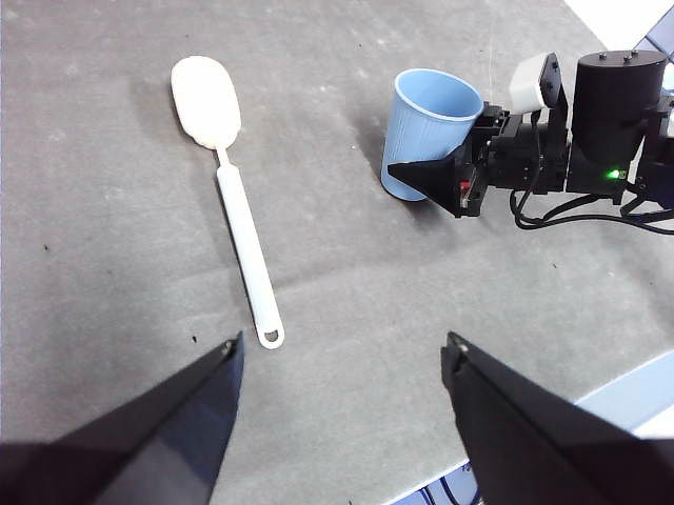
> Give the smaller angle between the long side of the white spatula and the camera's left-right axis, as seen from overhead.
67 deg.
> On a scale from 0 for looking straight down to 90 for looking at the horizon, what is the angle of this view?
39 deg.
